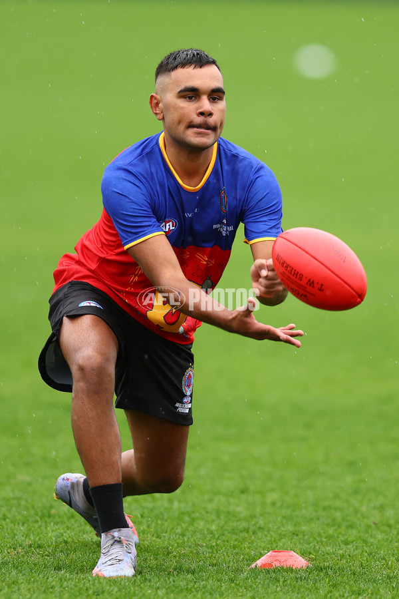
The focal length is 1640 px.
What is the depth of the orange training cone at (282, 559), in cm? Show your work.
Opposite edges: (252, 564), (308, 566)
Actual size ≈ 28.2 cm
Apparent size = sqrt((308 - 252)^2 + (566 - 564)^2) = 56 px
Distance from the camera = focal length * actual size / apparent size = 1640 * 28.2 / 56 = 825.9 cm
